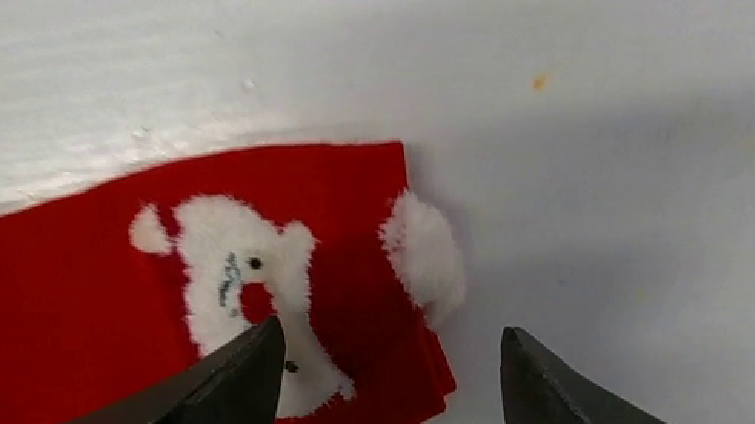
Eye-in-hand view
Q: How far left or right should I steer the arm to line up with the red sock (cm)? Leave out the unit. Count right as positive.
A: -8.4
